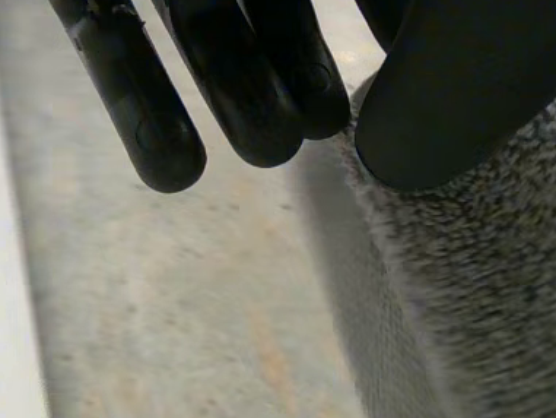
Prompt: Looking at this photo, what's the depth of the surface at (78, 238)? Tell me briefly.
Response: It's roughly 67.7 cm from the lens.

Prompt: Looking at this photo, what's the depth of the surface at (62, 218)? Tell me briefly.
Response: It's roughly 69.3 cm from the lens.

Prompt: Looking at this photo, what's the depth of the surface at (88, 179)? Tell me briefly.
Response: It's roughly 72.0 cm from the lens.

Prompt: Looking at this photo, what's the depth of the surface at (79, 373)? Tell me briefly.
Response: It's roughly 59.6 cm from the lens.

